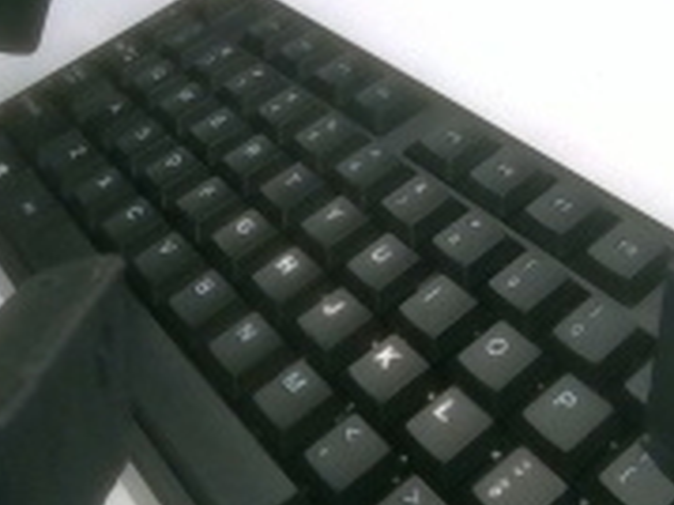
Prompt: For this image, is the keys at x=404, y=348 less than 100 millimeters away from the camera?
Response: no

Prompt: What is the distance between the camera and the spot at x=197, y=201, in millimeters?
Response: 222 millimeters

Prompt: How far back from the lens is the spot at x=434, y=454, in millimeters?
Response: 162 millimeters

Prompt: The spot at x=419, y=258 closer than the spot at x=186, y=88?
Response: yes

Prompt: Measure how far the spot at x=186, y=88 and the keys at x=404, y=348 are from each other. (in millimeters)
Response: 122 millimeters

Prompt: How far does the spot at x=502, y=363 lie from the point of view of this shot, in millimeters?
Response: 173 millimeters

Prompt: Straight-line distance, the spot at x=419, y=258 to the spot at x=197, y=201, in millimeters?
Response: 65 millimeters

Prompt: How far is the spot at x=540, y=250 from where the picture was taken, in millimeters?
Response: 196 millimeters

